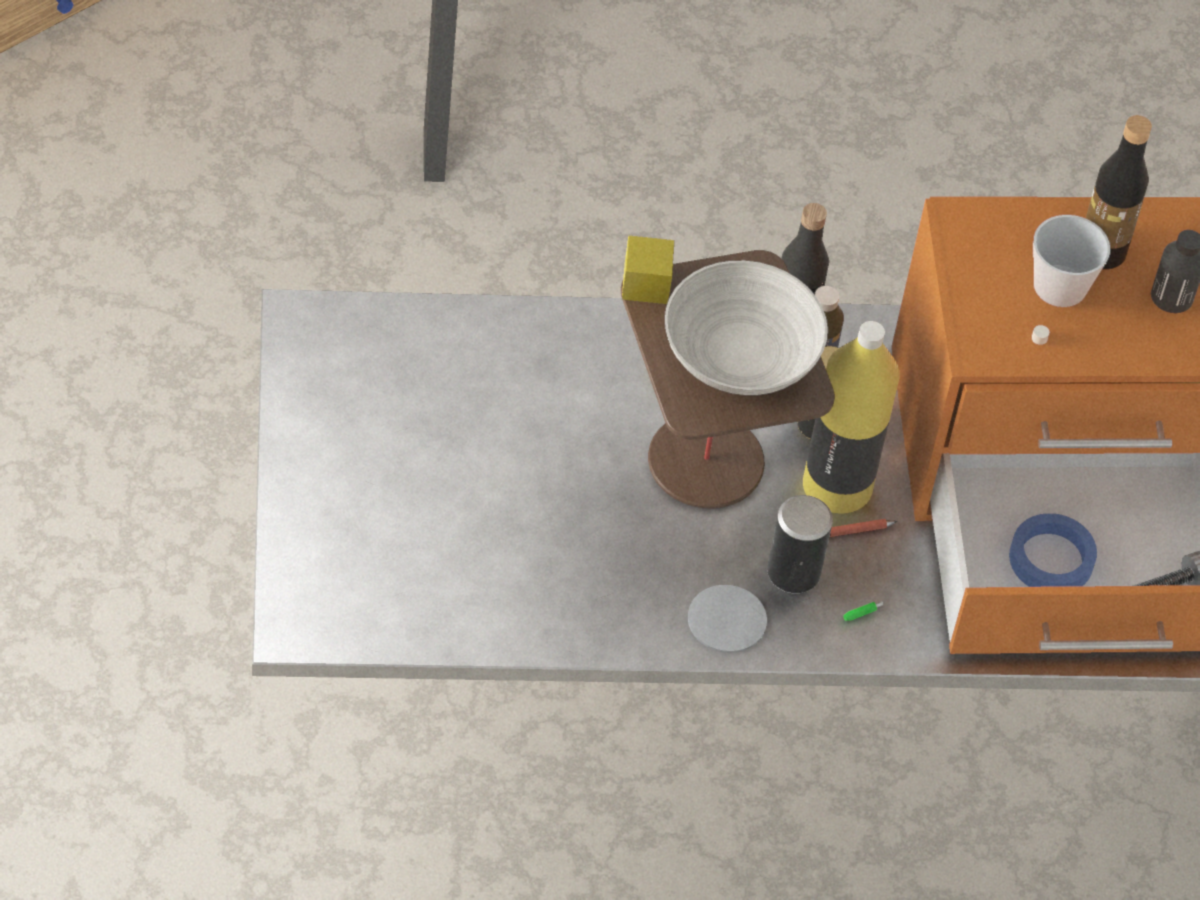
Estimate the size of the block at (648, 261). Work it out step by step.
Actual size ≈ 7.6 cm
Edge pixels: (645, 301), (651, 238)
Apparent size = √((651 - 645)² + (301 - 238)²) = 63 px
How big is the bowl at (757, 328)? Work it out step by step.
Actual size ≈ 19.1 cm
Edge pixels: (666, 328), (827, 328)
Apparent size = 827 - 666 = 161 px
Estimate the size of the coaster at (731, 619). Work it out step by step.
Actual size ≈ 9.5 cm
Edge pixels: (688, 619), (766, 619)
Apparent size = 766 - 688 = 78 px
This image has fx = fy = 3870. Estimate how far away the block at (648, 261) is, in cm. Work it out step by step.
Depth = focal length × actual size / apparent size = 3870 × 7.6 / 63 = 466.9 cm
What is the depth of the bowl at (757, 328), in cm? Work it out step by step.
Depth = focal length × actual size / apparent size = 3870 × 19.1 / 161 = 459.1 cm
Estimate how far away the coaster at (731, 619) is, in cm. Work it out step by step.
Depth = focal length × actual size / apparent size = 3870 × 9.5 / 78 = 471.3 cm
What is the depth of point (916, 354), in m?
4.770
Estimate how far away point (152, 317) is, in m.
5.991
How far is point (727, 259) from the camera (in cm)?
468.9
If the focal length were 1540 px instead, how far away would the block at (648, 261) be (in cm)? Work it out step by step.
Depth = focal length × actual size / apparent size = 1540 × 7.6 / 63 = 185.8 cm
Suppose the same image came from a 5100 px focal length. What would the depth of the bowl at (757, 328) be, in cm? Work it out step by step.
Depth = focal length × actual size / apparent size = 5100 × 19.1 / 161 = 605.0 cm
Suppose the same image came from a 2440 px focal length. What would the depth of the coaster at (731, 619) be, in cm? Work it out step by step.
Depth = focal length × actual size / apparent size = 2440 × 9.5 / 78 = 297.2 cm
